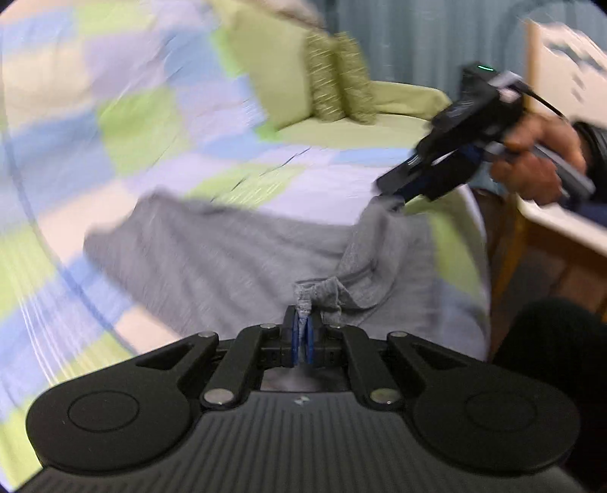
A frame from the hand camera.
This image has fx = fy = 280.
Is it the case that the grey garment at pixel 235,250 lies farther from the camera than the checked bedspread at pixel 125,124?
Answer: no
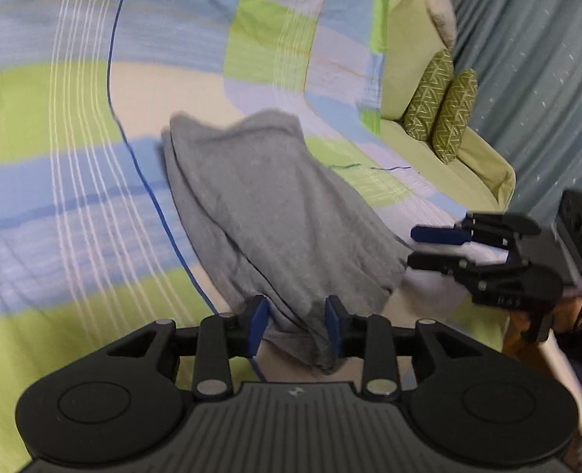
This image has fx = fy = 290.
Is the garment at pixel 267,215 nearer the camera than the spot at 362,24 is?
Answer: yes
